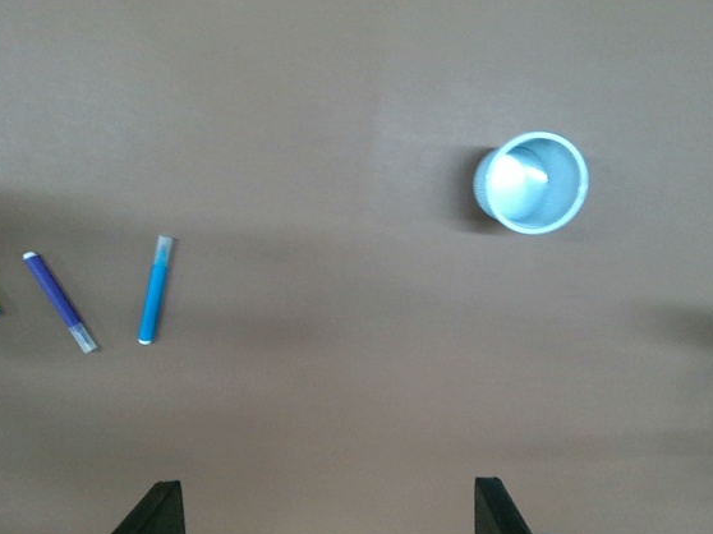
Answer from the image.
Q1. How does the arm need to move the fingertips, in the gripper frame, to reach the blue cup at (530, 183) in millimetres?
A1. 193 mm right, 149 mm up, 378 mm forward.

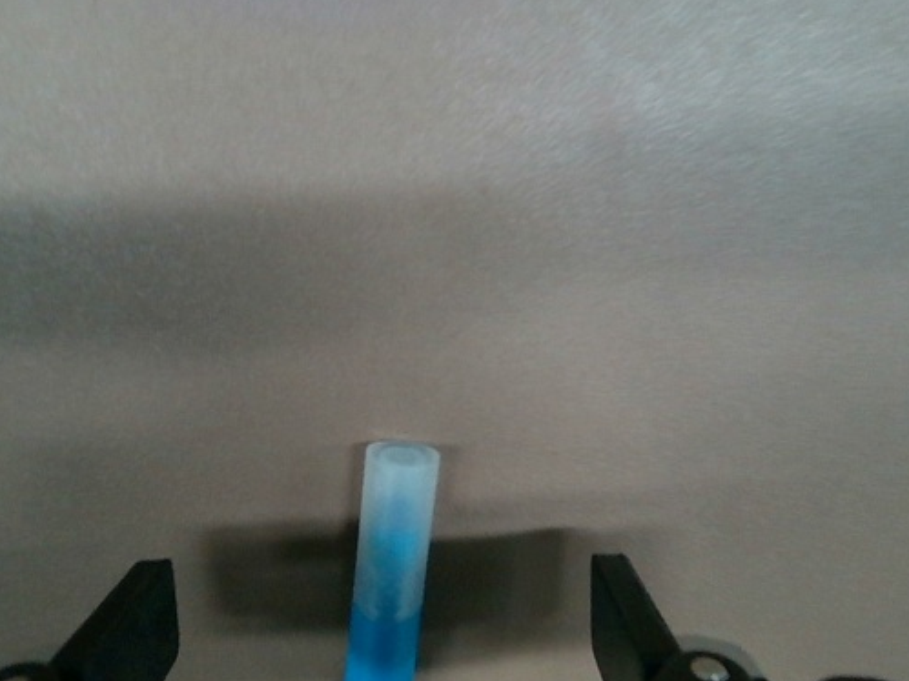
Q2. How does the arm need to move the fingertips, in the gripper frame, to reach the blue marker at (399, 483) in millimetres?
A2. 4 mm right, 27 mm up, 16 mm back.

